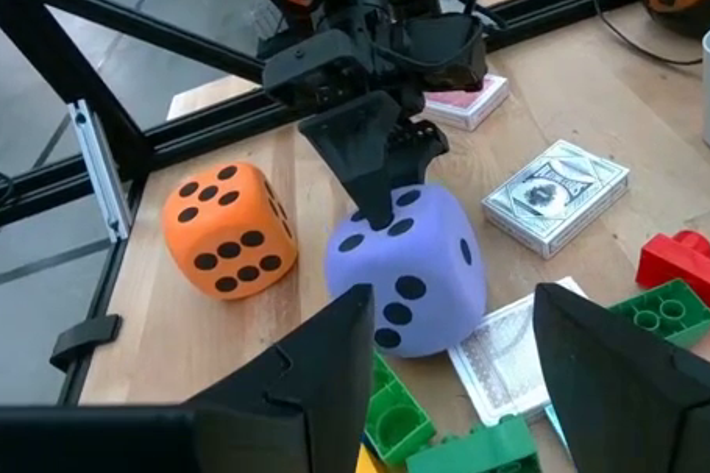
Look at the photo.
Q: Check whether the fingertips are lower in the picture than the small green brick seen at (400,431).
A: no
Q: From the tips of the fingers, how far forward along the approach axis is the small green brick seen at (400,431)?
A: approx. 11.6 cm
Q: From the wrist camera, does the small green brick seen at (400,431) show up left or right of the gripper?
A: left
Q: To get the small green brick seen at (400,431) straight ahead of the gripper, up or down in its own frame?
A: down
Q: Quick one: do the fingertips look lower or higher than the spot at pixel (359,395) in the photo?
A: higher
